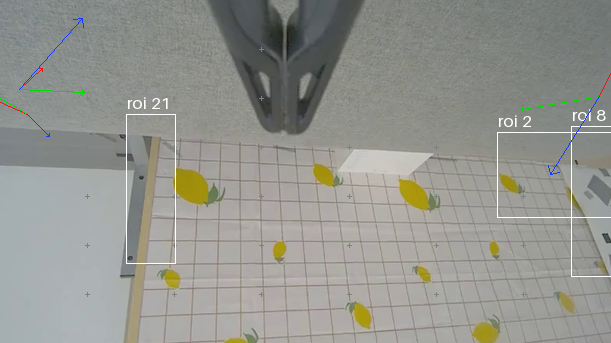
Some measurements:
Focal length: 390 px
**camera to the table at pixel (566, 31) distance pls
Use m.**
0.309

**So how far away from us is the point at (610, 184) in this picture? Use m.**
1.311

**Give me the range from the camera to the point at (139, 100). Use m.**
0.351

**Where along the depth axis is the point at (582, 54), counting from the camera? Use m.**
0.337

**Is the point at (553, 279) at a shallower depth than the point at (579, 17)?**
No

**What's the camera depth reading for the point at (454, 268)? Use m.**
0.999

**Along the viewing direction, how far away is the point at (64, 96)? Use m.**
0.337

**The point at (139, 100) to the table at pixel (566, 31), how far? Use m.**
0.369

